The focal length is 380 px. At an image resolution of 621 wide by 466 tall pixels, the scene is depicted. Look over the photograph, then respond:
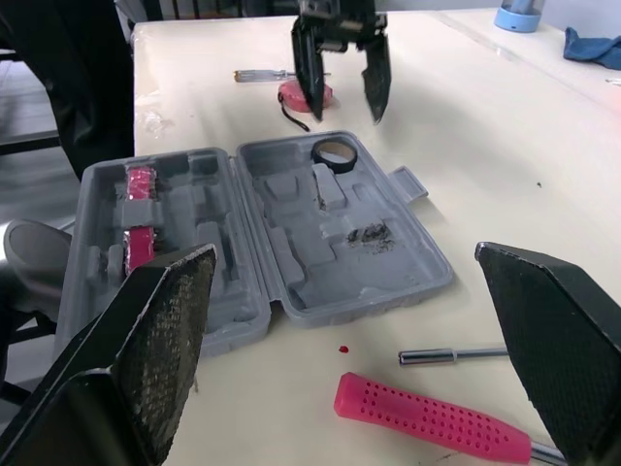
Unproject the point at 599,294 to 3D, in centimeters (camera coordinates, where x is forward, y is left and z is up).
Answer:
(6.7, -5.1, -1.1)

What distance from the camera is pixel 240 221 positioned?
0.285 m

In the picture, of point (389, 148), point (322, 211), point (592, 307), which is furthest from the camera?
point (389, 148)

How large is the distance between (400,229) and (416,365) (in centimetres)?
10.7

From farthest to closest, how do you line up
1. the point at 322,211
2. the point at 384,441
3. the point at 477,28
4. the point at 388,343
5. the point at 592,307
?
the point at 477,28 → the point at 322,211 → the point at 388,343 → the point at 384,441 → the point at 592,307

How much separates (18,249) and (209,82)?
29.3cm

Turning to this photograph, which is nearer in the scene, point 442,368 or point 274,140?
point 442,368

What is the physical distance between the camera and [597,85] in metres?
0.529

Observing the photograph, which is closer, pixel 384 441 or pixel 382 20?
pixel 384 441

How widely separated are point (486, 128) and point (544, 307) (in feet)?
1.359

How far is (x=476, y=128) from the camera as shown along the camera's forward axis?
1.412 ft

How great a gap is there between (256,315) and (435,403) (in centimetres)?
11.3

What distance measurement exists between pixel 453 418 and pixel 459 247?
0.136 metres

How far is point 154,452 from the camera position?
63 millimetres

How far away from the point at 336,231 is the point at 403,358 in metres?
0.104

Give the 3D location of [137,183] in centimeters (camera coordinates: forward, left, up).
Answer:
(31.5, 14.4, 4.1)

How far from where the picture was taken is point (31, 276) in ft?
1.138

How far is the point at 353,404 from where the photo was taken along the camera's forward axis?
20.1 cm

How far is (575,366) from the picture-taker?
64 mm

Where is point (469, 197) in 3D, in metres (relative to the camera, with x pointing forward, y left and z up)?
(0.339, -0.142, 0.031)

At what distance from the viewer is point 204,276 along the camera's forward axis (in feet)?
0.305

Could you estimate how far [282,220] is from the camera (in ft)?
0.983

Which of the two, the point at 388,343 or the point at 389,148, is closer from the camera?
the point at 388,343
